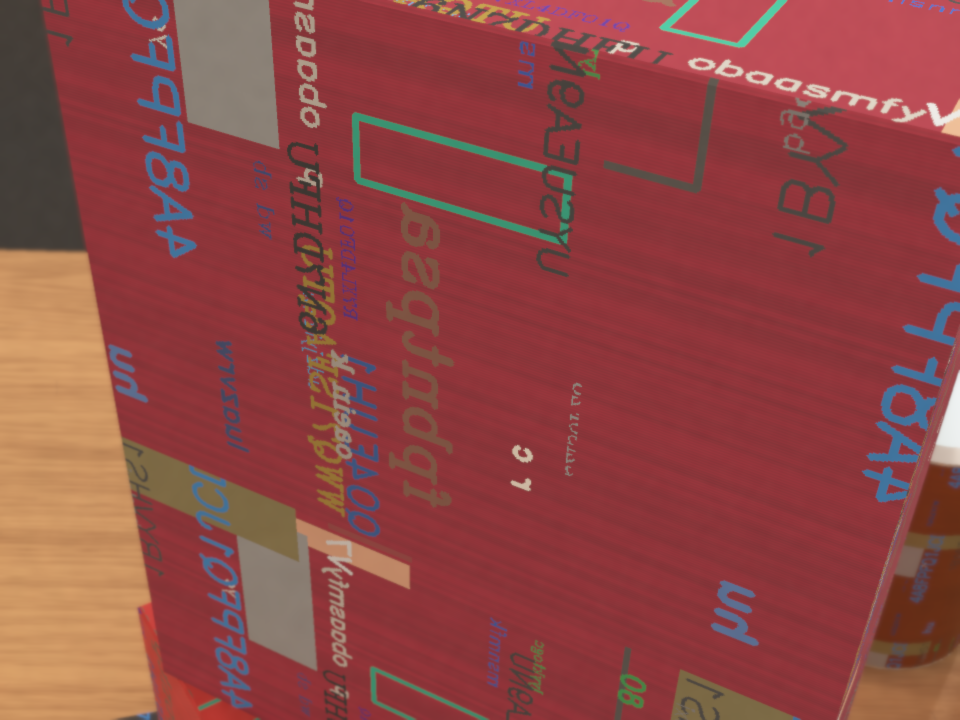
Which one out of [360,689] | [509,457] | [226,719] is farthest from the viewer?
[226,719]

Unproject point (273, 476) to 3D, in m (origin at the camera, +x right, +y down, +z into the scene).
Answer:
(-0.045, 0.026, 0.283)

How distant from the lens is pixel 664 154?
193 mm

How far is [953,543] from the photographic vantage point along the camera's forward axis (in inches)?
17.32

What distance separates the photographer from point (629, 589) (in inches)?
9.75

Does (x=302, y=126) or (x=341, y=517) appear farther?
(x=341, y=517)

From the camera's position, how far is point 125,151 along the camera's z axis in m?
0.250

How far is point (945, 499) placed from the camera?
42.7cm

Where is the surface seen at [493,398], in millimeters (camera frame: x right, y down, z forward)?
(2, 7, 238)

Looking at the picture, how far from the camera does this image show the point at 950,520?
1.420ft

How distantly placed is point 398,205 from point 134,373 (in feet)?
0.309

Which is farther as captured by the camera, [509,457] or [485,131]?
[509,457]

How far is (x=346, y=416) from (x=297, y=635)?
78mm

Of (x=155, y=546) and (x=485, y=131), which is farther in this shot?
(x=155, y=546)

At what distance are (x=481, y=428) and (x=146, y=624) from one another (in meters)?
0.171

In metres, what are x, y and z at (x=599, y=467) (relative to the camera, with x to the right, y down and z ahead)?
(0.022, 0.020, 0.234)

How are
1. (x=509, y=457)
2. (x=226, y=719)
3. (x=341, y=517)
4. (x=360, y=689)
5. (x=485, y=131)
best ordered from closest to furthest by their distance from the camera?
(x=485, y=131)
(x=509, y=457)
(x=341, y=517)
(x=360, y=689)
(x=226, y=719)

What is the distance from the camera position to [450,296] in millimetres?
229

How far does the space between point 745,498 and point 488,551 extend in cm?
6.1

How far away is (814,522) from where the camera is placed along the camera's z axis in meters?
0.217

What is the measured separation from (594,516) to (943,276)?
8.5cm

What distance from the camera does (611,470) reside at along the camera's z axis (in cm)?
23.3

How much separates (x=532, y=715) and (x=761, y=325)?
12.2 centimetres
